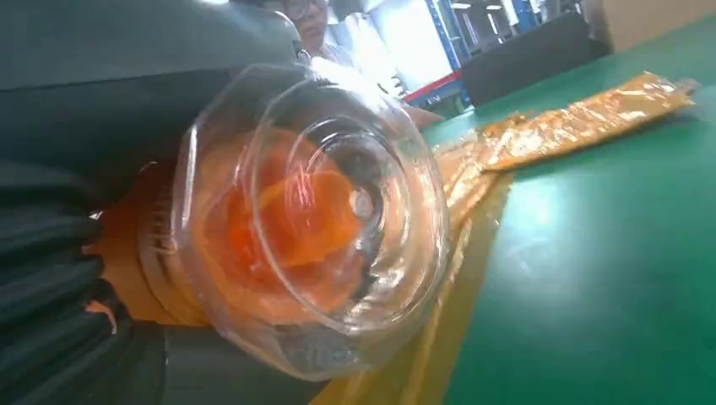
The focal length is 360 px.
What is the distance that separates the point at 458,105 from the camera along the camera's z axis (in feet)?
8.243

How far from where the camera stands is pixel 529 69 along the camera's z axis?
0.635 meters

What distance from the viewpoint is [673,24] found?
1.714 feet

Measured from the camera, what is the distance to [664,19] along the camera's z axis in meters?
0.526

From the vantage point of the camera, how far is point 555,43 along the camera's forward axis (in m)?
0.604

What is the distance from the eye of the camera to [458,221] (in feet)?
0.647

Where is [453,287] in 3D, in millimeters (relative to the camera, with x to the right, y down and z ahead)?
(36, 33, 145)

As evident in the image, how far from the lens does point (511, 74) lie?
65.3cm

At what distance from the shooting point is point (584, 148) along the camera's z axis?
0.235 meters

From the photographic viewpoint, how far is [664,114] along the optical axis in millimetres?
210
